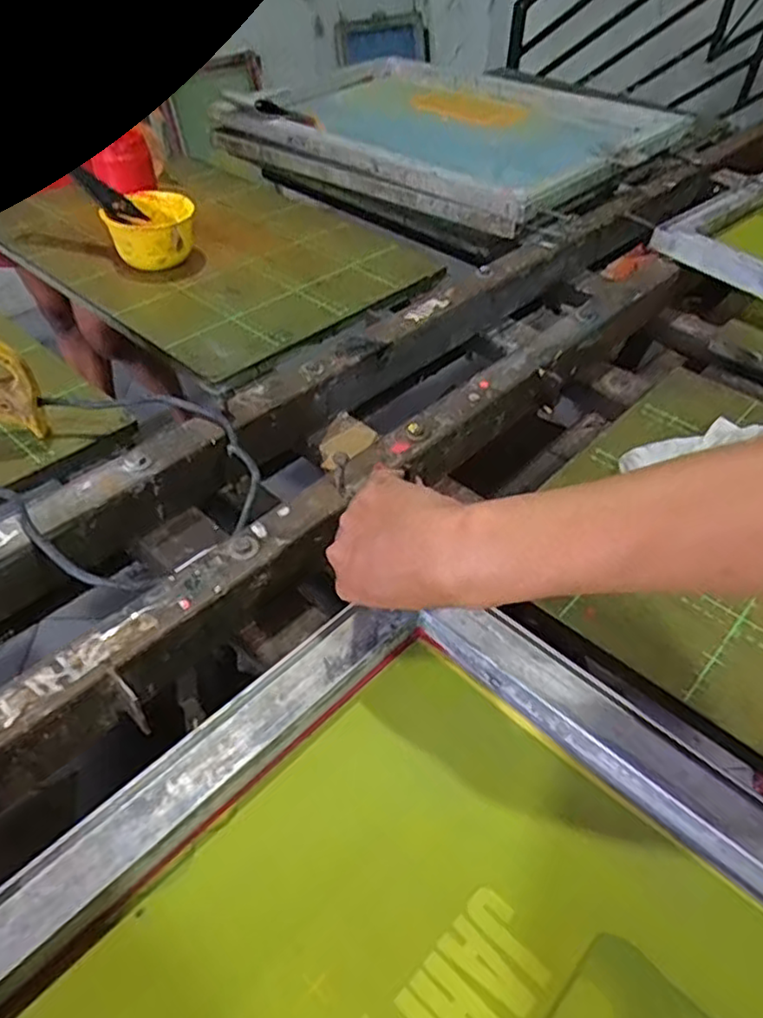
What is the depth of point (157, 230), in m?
0.84
